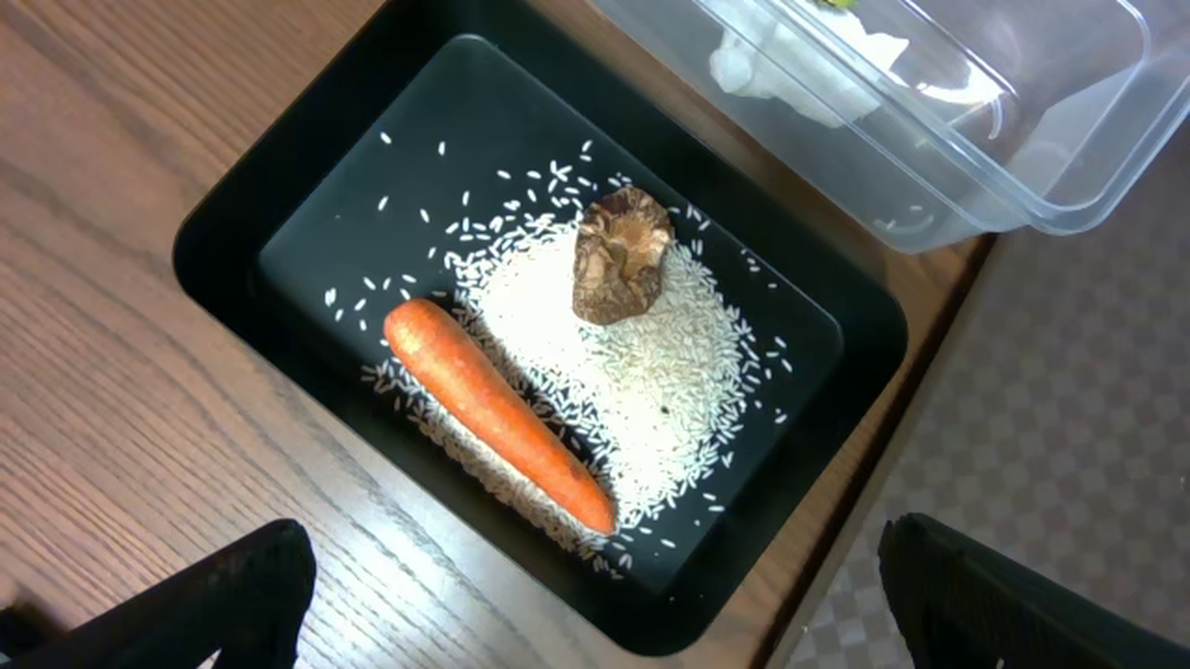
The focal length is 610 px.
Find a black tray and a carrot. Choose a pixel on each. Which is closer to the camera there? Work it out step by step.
Black tray: at (287, 235), depth ≈ 28.4 cm
Carrot: at (436, 350), depth ≈ 25.3 cm
Comparison: 25.3 < 28.4
Closer: carrot
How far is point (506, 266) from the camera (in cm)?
28.7
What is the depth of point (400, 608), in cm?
27.4
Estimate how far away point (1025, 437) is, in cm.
29.6
